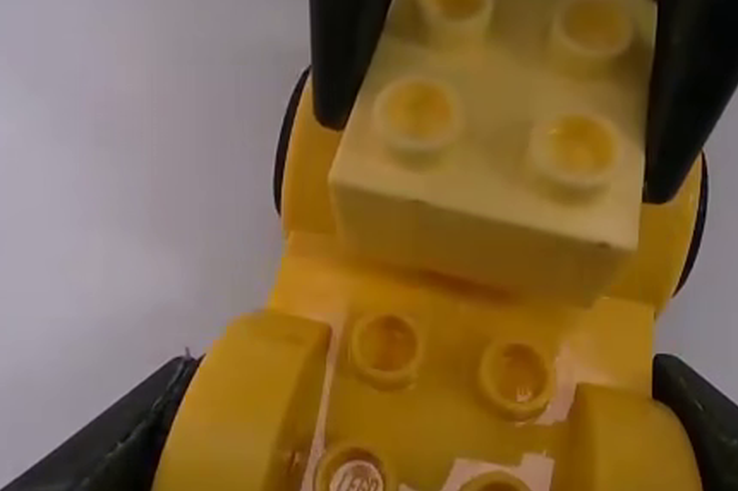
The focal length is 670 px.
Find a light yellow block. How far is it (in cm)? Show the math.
Location: (488, 165)
Endpoints: (358, 98), (643, 152)
Size in pixels = √((643 - 358)² + (152 - 98)²) = 290 px
Physical size ≈ 3.2 cm
Depth = focal length × physical size / size in pixels = 670 × 3.2 / 290 = 7.4 cm
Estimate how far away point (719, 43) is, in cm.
6.6
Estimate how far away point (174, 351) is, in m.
0.103
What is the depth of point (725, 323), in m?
0.110
